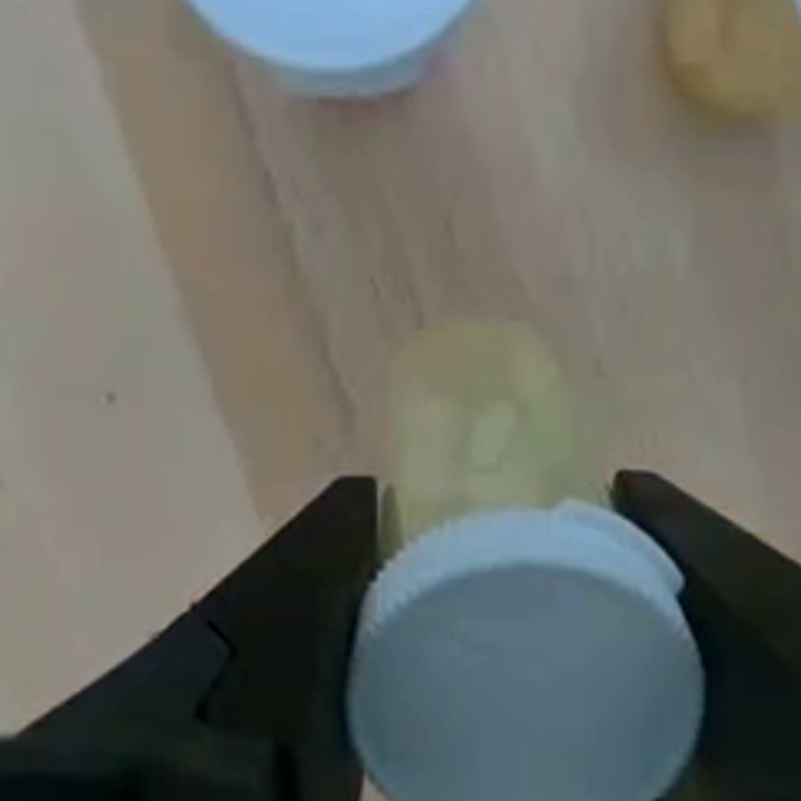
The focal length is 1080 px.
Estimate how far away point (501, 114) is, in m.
0.14
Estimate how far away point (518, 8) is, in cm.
13.9
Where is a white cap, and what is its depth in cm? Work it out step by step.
Location: (527, 660)
Edges: (352, 676), (703, 676)
Apparent size = 703 - 352 = 351 px
Real size: about 2.6 cm
Depth = focal length * real size / apparent size = 1080 * 2.6 / 351 = 8.0 cm
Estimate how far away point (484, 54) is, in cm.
14.0
